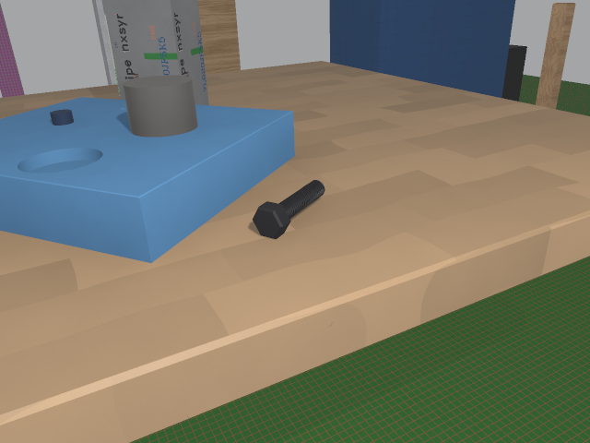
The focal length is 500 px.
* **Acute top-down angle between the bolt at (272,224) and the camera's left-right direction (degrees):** 59
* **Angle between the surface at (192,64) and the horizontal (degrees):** 90
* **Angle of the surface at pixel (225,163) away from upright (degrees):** 0
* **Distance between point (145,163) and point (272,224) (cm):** 7.2
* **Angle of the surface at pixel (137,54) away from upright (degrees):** 0
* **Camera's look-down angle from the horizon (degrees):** 25
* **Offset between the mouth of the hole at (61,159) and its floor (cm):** 0.7
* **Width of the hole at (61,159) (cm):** 4.1
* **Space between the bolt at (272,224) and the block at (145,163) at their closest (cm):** 3.0
